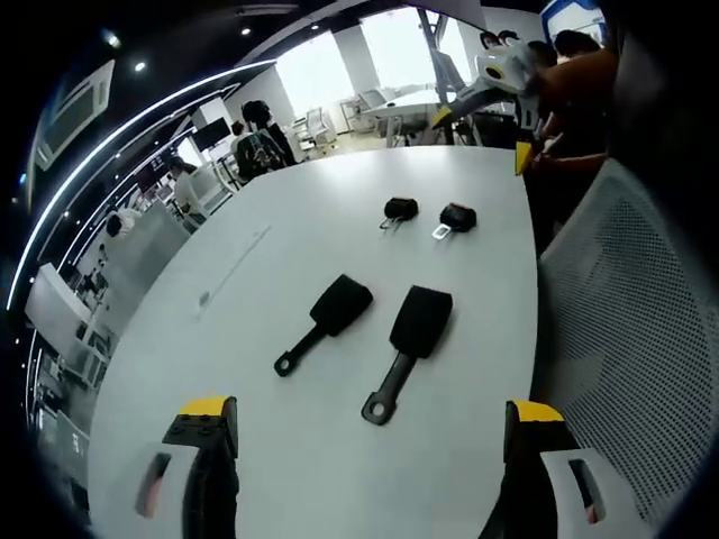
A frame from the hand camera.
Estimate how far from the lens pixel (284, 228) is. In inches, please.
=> 19.9
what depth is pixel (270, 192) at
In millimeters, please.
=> 719
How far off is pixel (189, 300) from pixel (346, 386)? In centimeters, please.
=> 46.4
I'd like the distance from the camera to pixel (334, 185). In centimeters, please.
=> 58.5
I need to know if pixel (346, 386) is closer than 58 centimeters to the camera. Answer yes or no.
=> Yes.
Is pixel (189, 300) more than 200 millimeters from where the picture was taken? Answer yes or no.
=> Yes.
